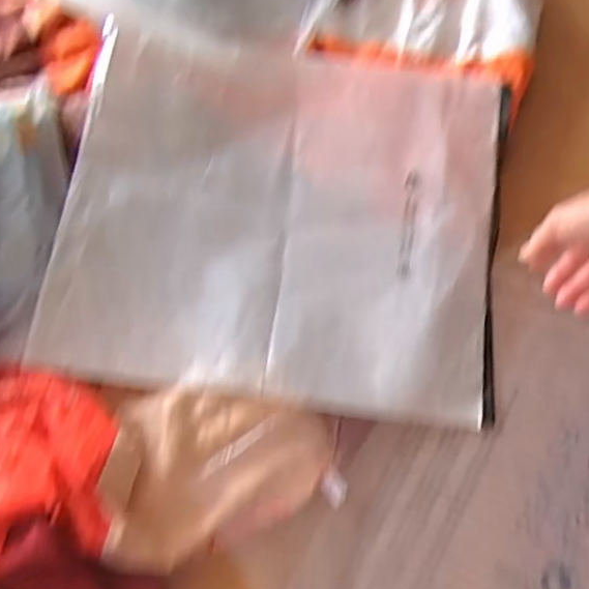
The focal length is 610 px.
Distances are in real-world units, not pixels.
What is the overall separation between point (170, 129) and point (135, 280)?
16.1cm

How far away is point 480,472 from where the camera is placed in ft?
1.706

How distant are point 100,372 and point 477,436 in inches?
13.06

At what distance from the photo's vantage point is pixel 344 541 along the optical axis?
0.519 metres

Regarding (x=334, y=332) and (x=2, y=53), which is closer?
(x=334, y=332)

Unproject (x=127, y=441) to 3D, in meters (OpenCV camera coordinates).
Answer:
(-0.138, 0.122, 0.523)

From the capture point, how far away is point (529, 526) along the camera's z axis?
49.9 centimetres

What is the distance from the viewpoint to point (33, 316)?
0.572 meters

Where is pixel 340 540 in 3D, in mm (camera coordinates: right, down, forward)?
(38, 204, 519)

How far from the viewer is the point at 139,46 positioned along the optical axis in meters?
0.606

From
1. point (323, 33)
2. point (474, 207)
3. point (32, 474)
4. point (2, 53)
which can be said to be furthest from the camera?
point (2, 53)

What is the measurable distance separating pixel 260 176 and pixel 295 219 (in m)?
0.057

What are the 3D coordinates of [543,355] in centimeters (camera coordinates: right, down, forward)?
(22.1, 5.4, 54.0)

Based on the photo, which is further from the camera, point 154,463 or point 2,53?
point 2,53

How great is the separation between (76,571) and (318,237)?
1.125 ft

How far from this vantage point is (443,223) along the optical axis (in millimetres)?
566

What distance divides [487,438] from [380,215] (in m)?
0.222

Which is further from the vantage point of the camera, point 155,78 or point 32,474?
point 155,78

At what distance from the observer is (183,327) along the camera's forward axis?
56.0cm

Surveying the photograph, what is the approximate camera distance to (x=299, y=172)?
60.9 centimetres

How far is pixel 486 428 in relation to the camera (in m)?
0.529

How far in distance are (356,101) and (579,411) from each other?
36.1 cm

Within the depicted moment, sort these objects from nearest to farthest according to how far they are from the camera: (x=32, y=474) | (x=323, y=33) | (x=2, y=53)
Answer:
(x=32, y=474)
(x=323, y=33)
(x=2, y=53)
